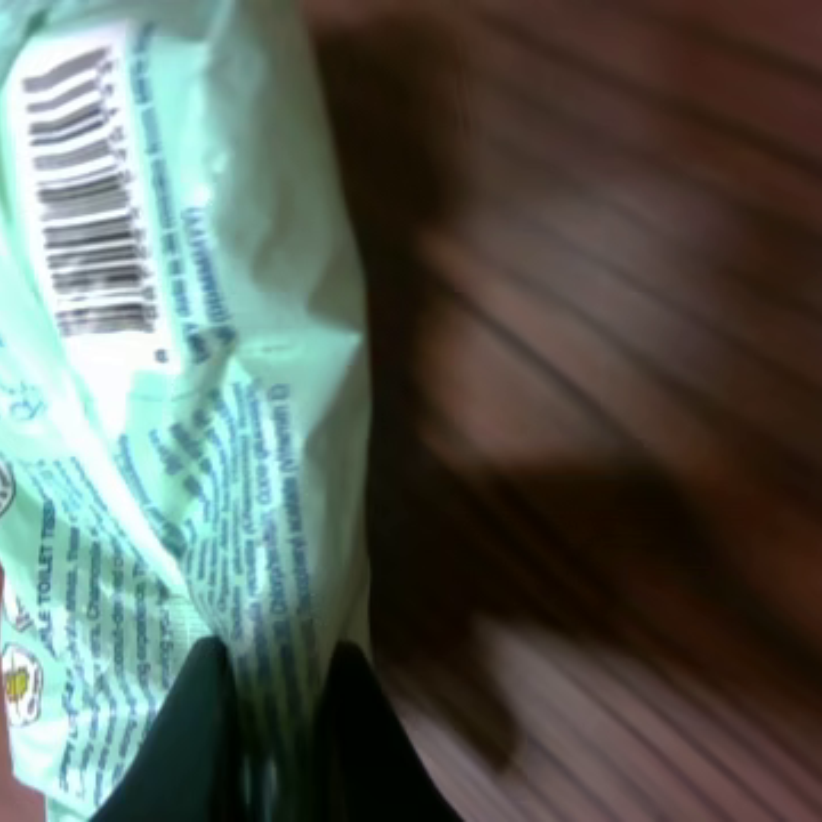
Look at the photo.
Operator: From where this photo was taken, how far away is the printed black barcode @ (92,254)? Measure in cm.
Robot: around 8.0 cm
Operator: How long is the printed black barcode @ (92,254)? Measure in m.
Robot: around 0.028 m
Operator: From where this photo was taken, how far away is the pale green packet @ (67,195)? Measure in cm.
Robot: around 7.9 cm
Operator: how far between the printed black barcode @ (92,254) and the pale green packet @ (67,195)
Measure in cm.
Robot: around 0.7 cm
